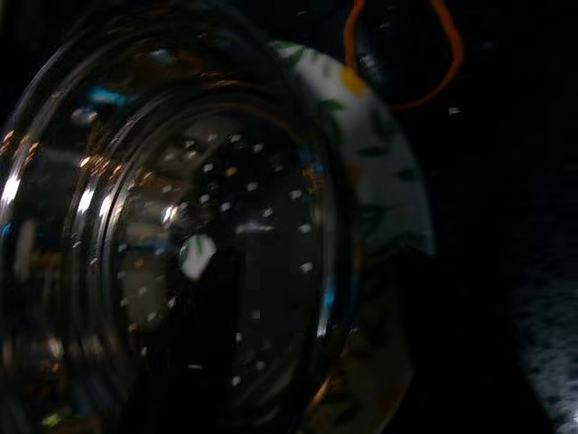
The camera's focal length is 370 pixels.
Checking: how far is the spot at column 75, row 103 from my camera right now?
6.1 inches.
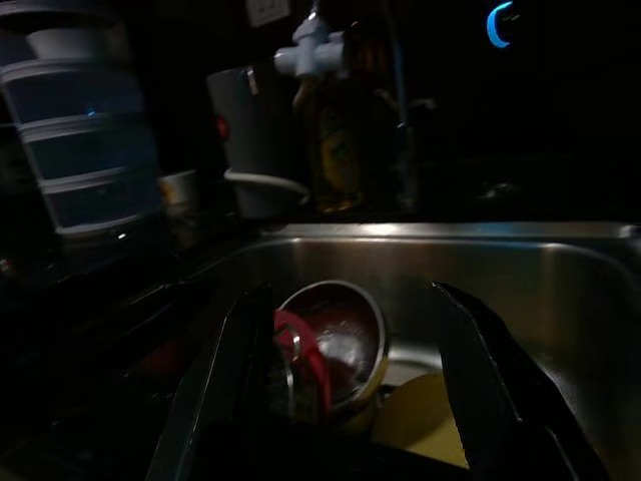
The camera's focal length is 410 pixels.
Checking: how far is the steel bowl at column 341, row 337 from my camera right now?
19.2 inches.
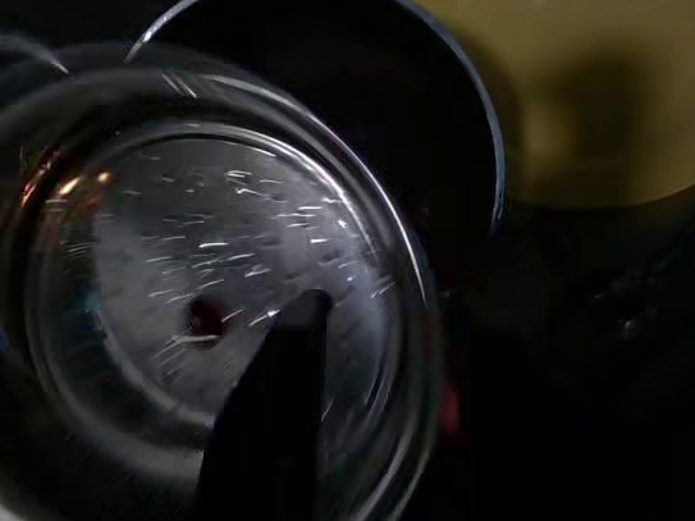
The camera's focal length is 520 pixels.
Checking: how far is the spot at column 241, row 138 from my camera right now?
5.9 inches.
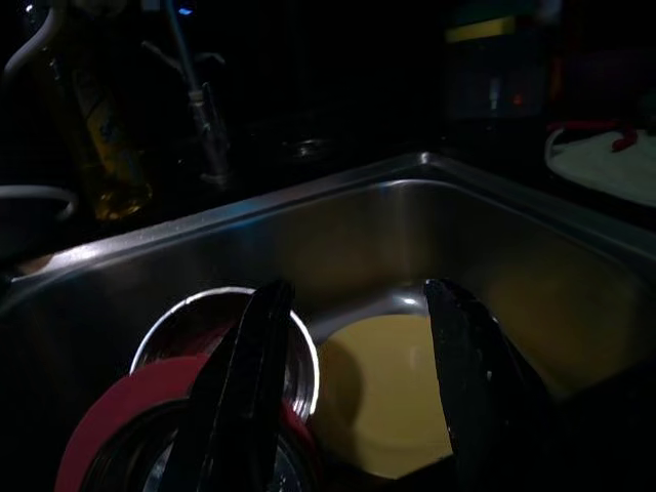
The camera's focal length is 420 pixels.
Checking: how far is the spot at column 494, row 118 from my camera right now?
21.8 inches.
